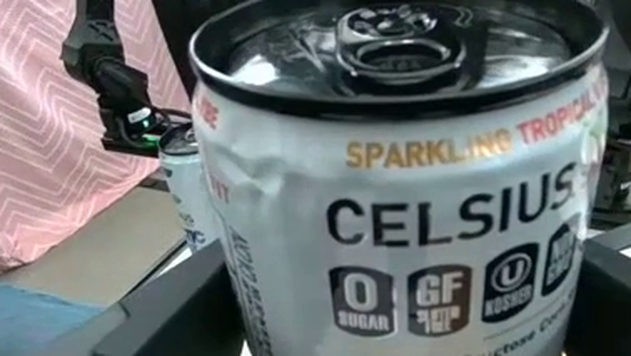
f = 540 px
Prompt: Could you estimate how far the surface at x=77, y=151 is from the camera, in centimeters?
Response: Around 228.6 centimeters.

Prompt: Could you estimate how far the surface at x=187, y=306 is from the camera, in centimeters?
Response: Around 7.6 centimeters.

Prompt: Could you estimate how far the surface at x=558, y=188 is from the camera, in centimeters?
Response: Around 6.6 centimeters.

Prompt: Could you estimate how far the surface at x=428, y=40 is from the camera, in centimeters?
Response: Around 7.7 centimeters.

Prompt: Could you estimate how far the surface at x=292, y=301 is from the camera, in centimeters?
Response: Around 7.5 centimeters.

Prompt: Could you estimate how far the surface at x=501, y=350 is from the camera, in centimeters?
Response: Around 7.5 centimeters.

